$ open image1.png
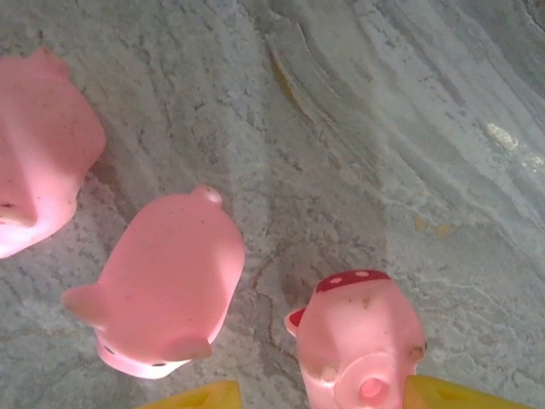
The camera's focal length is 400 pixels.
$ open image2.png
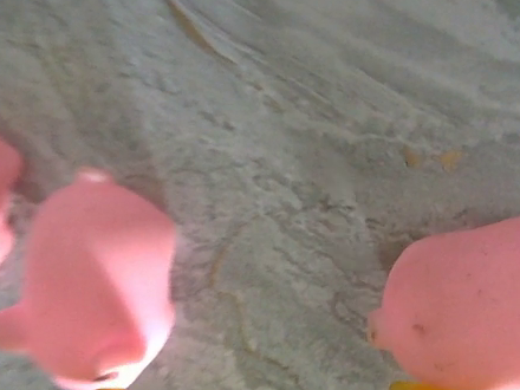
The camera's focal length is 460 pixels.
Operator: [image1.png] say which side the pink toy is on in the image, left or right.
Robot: left
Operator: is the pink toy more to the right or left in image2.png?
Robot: right
